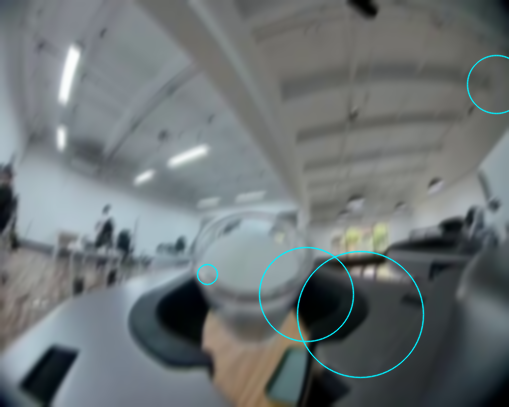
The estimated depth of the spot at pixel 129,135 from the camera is 2.49 m.
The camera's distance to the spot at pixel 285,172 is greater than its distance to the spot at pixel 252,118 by 0.99 m.
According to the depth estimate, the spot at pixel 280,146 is 1.55 m from the camera.
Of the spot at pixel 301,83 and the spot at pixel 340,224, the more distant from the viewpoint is the spot at pixel 340,224.
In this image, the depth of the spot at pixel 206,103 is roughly 2.30 m.
